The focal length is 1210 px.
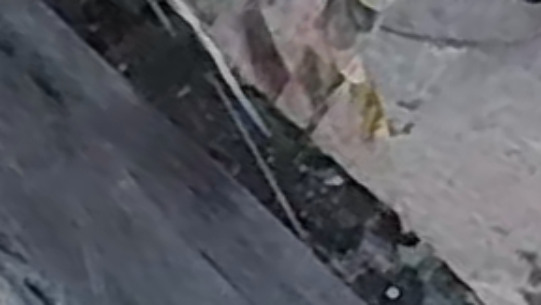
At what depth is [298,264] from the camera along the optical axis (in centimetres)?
23.2

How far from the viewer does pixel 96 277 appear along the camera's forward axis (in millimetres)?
222

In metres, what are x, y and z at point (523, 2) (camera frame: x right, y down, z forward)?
(0.308, -0.183, 1.453)

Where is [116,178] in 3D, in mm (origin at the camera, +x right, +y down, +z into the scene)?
(-30, 5, 243)

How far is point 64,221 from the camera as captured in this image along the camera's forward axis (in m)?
0.23

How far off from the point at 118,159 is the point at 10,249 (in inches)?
1.25

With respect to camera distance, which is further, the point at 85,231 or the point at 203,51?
the point at 203,51

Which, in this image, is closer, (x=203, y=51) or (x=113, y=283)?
(x=113, y=283)

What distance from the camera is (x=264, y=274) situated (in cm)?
22.9

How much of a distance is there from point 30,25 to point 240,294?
0.09 meters

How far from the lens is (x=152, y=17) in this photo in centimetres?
34.0

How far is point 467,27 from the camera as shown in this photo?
4.757 ft

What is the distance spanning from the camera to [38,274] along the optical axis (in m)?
0.22

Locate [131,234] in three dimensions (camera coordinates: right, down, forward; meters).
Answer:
(-0.026, 0.015, 0.233)

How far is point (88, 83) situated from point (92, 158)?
0.078 feet

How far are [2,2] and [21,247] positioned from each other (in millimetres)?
76

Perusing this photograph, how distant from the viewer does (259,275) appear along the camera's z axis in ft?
0.75

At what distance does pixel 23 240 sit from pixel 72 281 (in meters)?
0.01

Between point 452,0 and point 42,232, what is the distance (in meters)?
1.29

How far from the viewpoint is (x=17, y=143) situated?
246mm
